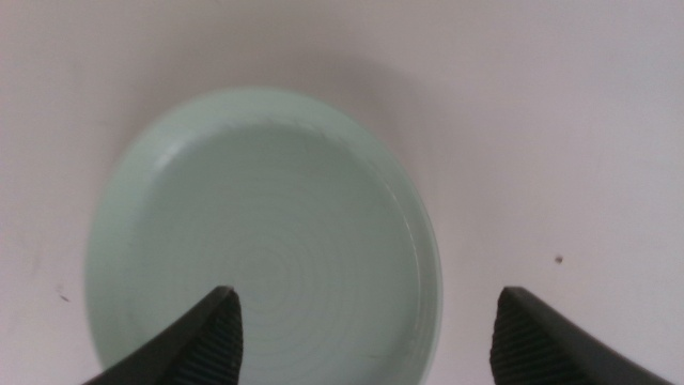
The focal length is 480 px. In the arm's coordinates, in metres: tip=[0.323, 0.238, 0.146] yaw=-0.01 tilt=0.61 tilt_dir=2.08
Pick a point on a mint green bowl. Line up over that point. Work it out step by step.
Mint green bowl: pixel (262, 235)
Going straight down, the gripper lands at: (437, 298)
Error right in the image ~ -0.088 m
Error up in the image ~ 0.031 m
Image right, in the arm's axes = (cos(yaw), sin(yaw)) = (cos(-0.01), sin(-0.01)) = (1.000, -0.010)
Image up, in the arm's axes = (-sin(yaw), cos(yaw)) = (0.010, 1.000)
Move = error right * image right + error up * image up = -0.088 * (1.000, -0.010) + 0.031 * (0.010, 1.000) = (-0.088, 0.032) m
Goal = tip + move = (0.323, 0.238) + (-0.088, 0.032) = (0.235, 0.270) m
Length of the move = sqrt((-0.088)**2 + 0.032**2) = 0.094 m
Lined up before moving (within 0.02 m)? 0.094 >= 0.02, so no
